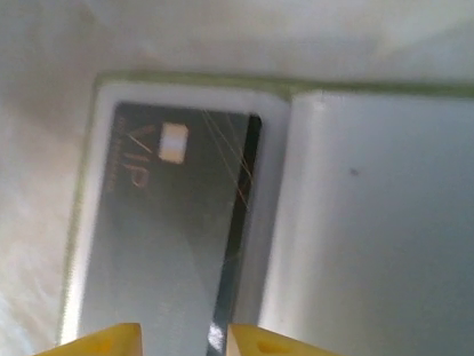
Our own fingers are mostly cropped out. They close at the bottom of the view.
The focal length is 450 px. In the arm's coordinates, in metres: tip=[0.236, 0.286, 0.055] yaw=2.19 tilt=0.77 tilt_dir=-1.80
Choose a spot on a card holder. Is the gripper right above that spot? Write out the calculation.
Card holder: pixel (411, 240)
Where the gripper would land: (250, 317)
Offset right in the image ≈ 0.040 m
Offset up in the image ≈ 0.021 m
Image right, in the arm's axes = (cos(yaw), sin(yaw)) = (cos(2.19), sin(2.19)) = (-0.580, 0.814)
Image up, in the arm's axes = (-sin(yaw), cos(yaw)) = (-0.814, -0.580)
Move = offset right × image right + offset up × image up = 0.040 × (-0.580, 0.814) + 0.021 × (-0.814, -0.580) = (-0.040, 0.020) m
New position = tip + move = (0.236, 0.286) + (-0.040, 0.020) = (0.196, 0.306) m
Length of the move = √((-0.040)² + 0.020²) = 0.045 m
Lined up (within 0.02 m)? 0.045 ≥ 0.02, so no
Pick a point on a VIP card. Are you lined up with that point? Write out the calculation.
VIP card: pixel (171, 240)
Where the gripper would land: (250, 317)
Offset right in the image ≈ -0.025 m
Offset up in the image ≈ 0.020 m
Image right, in the arm's axes = (cos(yaw), sin(yaw)) = (cos(2.19), sin(2.19)) = (-0.580, 0.814)
Image up, in the arm's axes = (-sin(yaw), cos(yaw)) = (-0.814, -0.580)
Move = offset right × image right + offset up × image up = -0.025 × (-0.580, 0.814) + 0.020 × (-0.814, -0.580) = (-0.002, -0.032) m
New position = tip + move = (0.236, 0.286) + (-0.002, -0.032) = (0.234, 0.254) m
Length of the move = √((-0.002)² + (-0.032)²) = 0.032 m
Lined up (within 0.02 m)? 0.032 ≥ 0.02, so no
